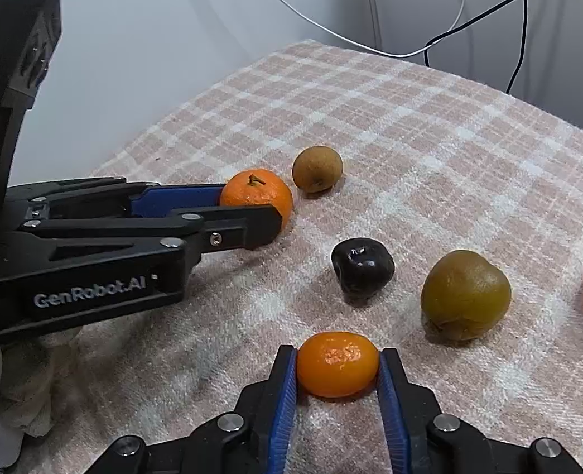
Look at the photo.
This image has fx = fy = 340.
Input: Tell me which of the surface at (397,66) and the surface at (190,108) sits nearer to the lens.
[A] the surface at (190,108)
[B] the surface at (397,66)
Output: [B] the surface at (397,66)
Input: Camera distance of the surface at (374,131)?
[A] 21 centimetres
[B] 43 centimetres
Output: [A] 21 centimetres
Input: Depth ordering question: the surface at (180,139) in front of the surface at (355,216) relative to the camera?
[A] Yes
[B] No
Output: [B] No
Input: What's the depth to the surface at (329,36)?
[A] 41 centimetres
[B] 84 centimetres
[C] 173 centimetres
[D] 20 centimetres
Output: [A] 41 centimetres
